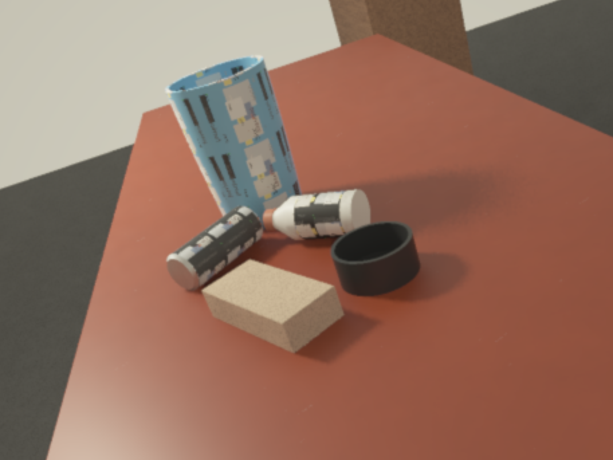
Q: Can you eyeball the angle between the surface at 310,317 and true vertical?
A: 0°
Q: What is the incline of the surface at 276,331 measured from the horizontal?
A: 90°
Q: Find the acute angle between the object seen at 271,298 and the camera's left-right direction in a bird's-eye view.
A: 50°
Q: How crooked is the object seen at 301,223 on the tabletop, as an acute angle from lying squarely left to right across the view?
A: 25°
